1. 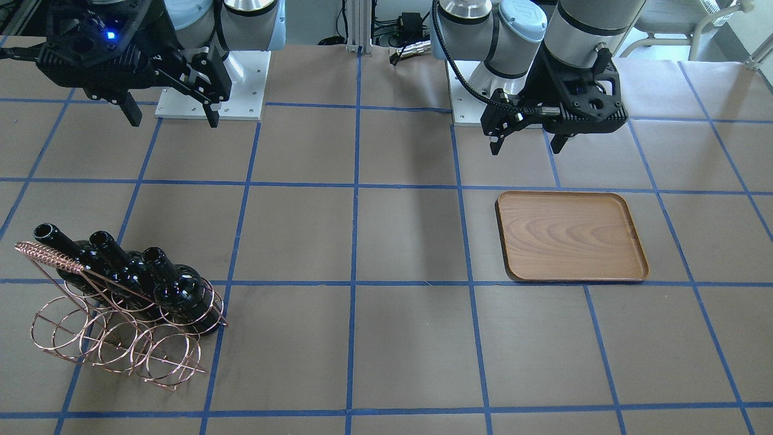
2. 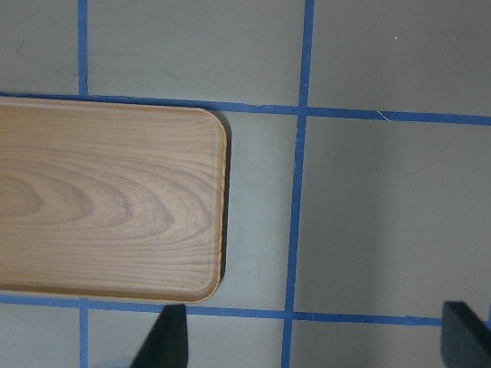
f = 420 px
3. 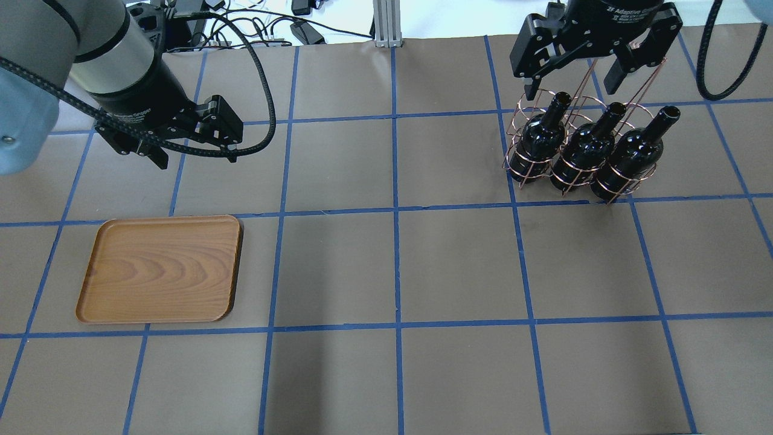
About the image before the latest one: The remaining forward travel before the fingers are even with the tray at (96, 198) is 0.321m.
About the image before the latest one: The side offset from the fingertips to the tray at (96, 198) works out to 0.225m to the left.
